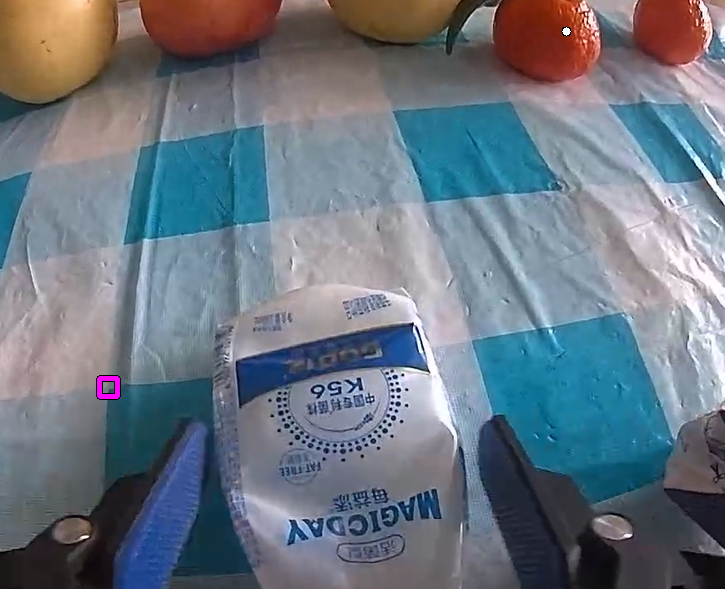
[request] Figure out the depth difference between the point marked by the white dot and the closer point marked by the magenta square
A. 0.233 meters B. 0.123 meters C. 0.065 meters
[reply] C
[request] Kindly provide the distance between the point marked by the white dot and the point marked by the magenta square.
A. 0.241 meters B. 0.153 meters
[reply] A
